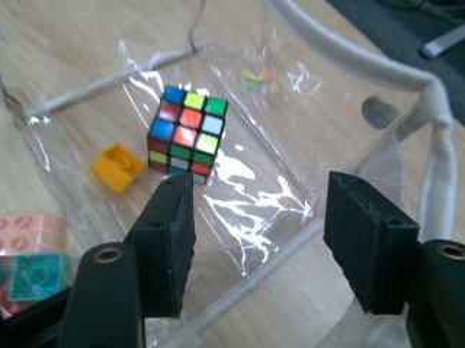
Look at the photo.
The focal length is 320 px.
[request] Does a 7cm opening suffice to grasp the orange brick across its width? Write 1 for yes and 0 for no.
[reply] 1
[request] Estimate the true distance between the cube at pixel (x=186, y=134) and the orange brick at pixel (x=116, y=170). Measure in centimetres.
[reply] 6.7cm.
